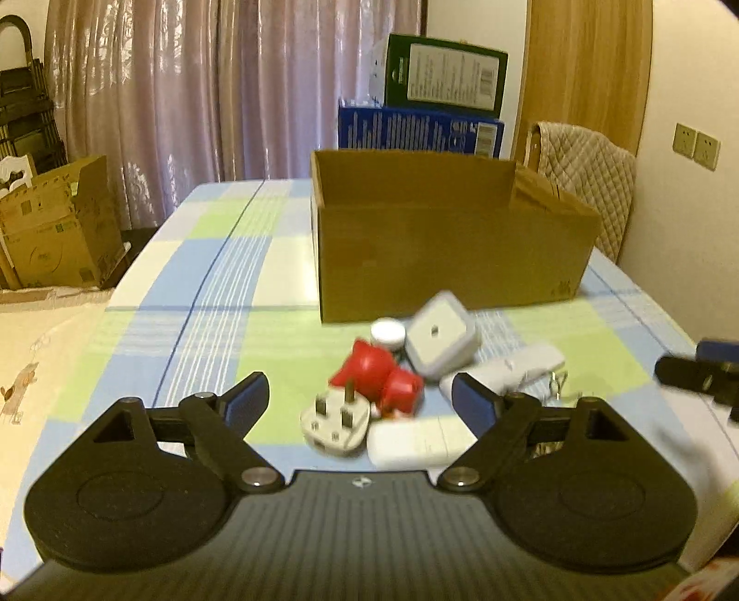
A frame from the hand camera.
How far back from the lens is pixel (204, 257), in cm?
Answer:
45.1 centimeters.
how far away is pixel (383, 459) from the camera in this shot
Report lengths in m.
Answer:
0.218 meters.
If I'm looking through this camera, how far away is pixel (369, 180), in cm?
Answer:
48.0 centimeters.
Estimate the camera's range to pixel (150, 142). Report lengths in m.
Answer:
1.276 meters.
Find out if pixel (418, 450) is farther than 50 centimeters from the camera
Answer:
No.
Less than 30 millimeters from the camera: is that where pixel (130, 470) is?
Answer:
No.
